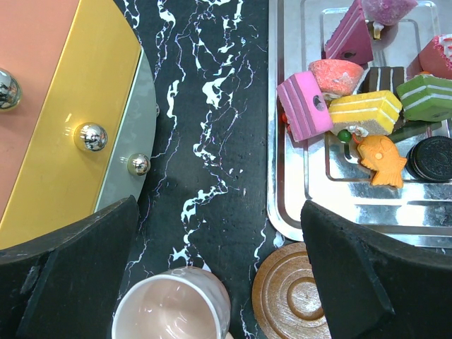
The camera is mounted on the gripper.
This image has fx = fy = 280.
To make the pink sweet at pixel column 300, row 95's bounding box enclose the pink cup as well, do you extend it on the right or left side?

left

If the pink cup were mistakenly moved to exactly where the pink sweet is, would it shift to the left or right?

right

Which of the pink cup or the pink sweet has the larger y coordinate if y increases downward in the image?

the pink cup

